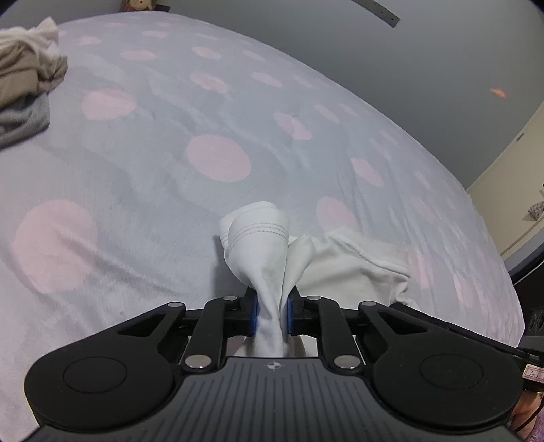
How far is the spot at (x=355, y=63) from me, looking through this camera in centimeters? Use a full sentence. -> The spot at (x=355, y=63) sits 145.2 cm from the camera.
What's the depth to the bed at (x=136, y=190) in centimeters? Use a full sentence. -> The distance from the camera to the bed at (x=136, y=190) is 17.1 cm.
What's the distance between the bed at (x=136, y=190) and the spot at (x=242, y=165) in centimeters? Use a full sentence. -> The real-world distance between the bed at (x=136, y=190) and the spot at (x=242, y=165) is approximately 11.7 cm.
Could you check which is nearer to the camera, the spot at (x=153, y=341) or the spot at (x=111, y=175)? Use a full sentence. -> In the depth comparison of the spot at (x=153, y=341) and the spot at (x=111, y=175), the closer one is the spot at (x=153, y=341).
Is the gap between the camera and the spot at (x=355, y=211) smaller than 10 cm? -> no
What's the straight distance from the spot at (x=355, y=63) over to the spot at (x=111, y=175) in centimeters? Use a full sentence. -> The distance separating the spot at (x=355, y=63) and the spot at (x=111, y=175) is roughly 185.4 cm.
